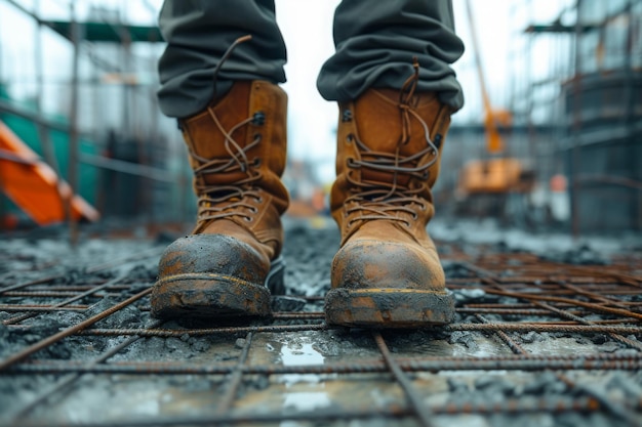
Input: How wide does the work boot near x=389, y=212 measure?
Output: 3.9 inches
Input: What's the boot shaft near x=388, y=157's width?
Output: 4.2 inches
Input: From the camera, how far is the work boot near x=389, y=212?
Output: 22.2 inches
